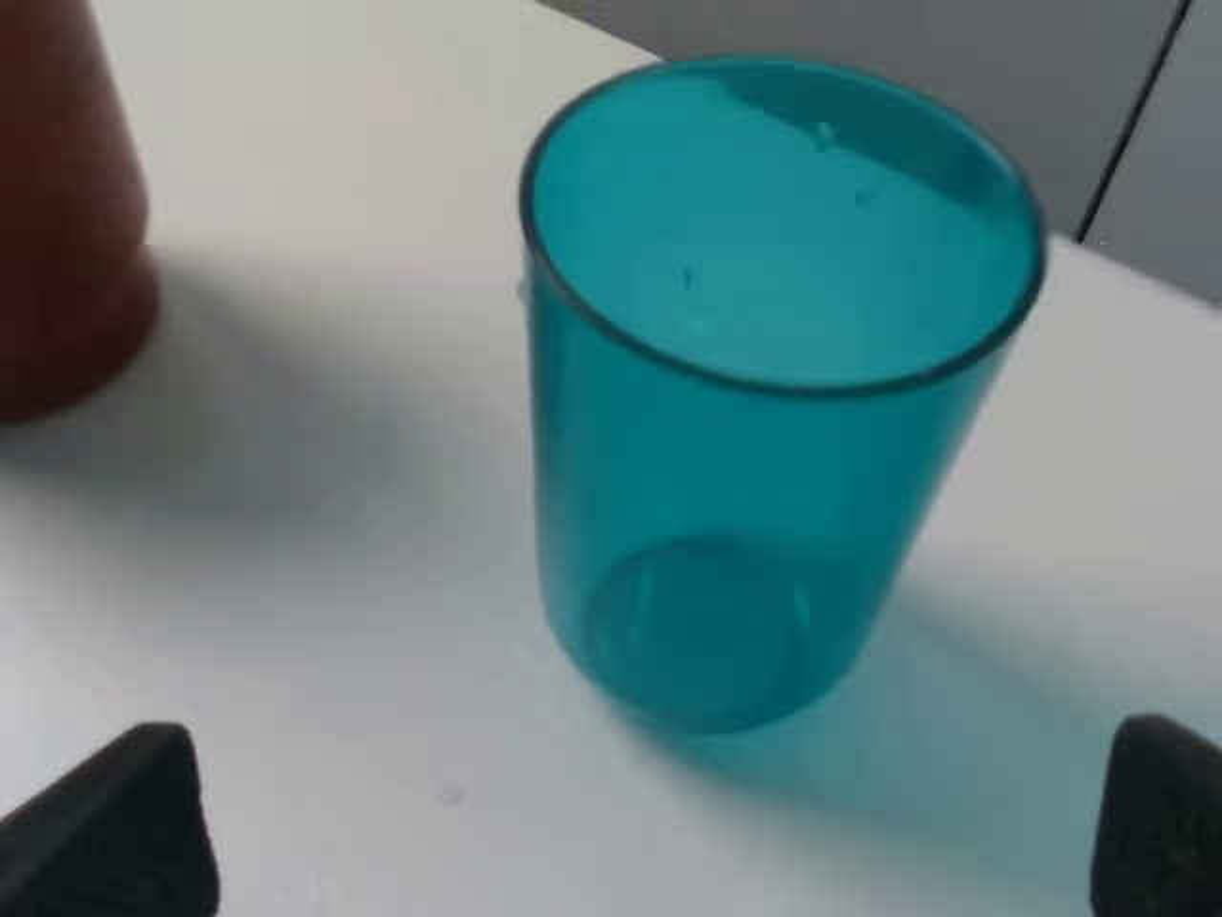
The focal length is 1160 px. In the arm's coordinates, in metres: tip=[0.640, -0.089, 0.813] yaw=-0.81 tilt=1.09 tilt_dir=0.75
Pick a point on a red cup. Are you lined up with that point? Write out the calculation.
Red cup: at (62, 218)
Spot straight below the gripper: below the picture
Offset right in the picture ~ -0.119 m
Offset up in the picture ~ 0.158 m
Picture right, in the arm's axes = (cos(yaw), sin(yaw)) = (cos(-0.81), sin(-0.81)) = (0.689, -0.724)
Picture up, in the arm's axes = (-sin(yaw), cos(yaw)) = (0.724, 0.689)
Move = offset right * picture right + offset up * picture up = -0.119 * (0.689, -0.724) + 0.158 * (0.724, 0.689) = (0.032, 0.195) m
New position = tip + move = (0.640, -0.089) + (0.032, 0.195) = (0.672, 0.106) m
Length of the move = sqrt(0.032**2 + 0.195**2) = 0.198 m
Lined up (within 0.02 m)? 0.198 >= 0.02, so no
